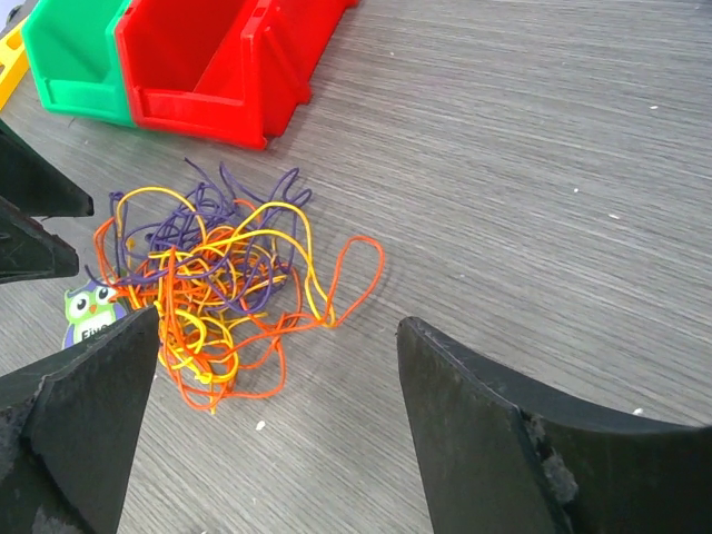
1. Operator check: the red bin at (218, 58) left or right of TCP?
Left.
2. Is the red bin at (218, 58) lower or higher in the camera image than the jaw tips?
Higher.
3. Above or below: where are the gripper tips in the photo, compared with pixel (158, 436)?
Above.
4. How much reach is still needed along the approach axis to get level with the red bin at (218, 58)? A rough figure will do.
Approximately 0.30m.
